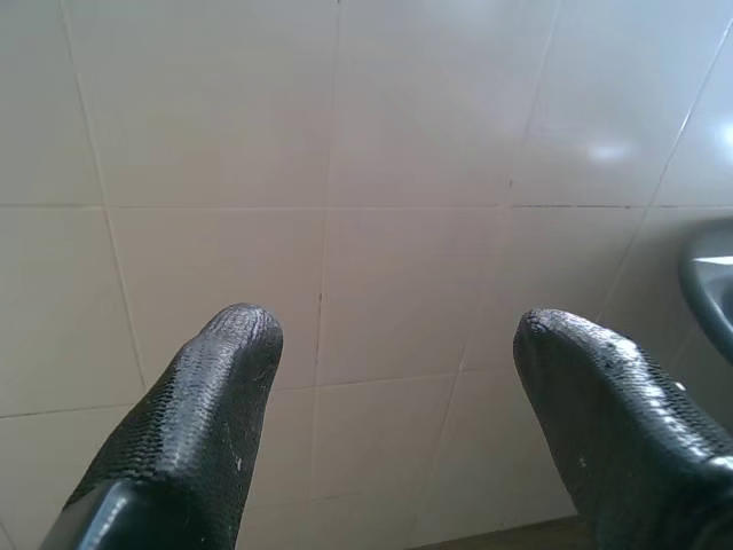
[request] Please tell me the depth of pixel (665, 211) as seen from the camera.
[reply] 21.4 inches
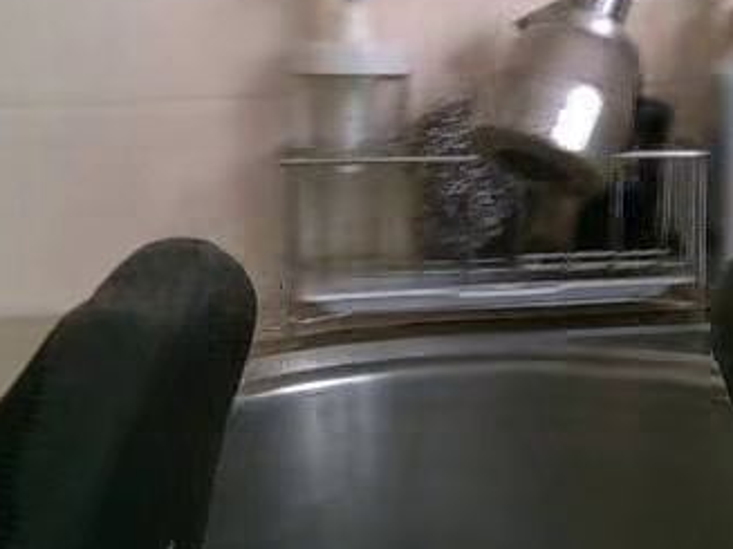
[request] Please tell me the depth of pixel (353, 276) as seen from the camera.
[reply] 16.8 inches
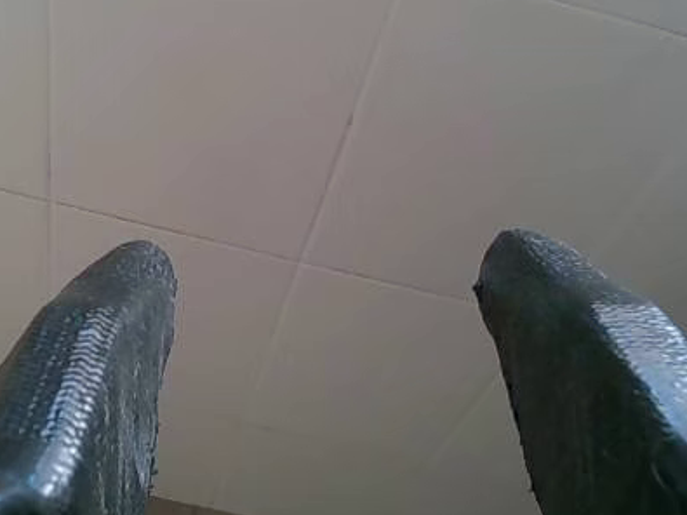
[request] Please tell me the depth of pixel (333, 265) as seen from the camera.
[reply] 20.7 inches
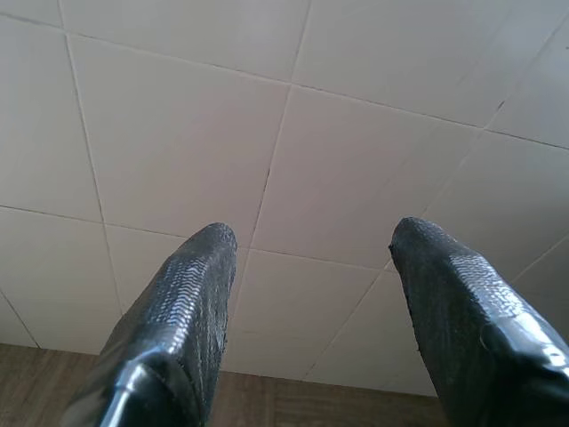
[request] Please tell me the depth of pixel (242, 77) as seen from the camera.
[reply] 12.2 inches
